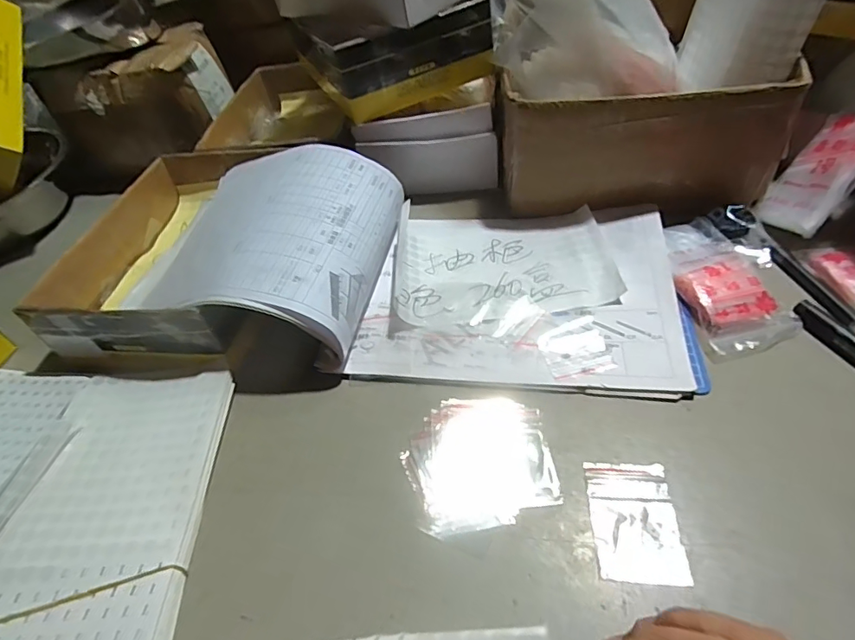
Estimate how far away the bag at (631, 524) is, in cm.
29.3
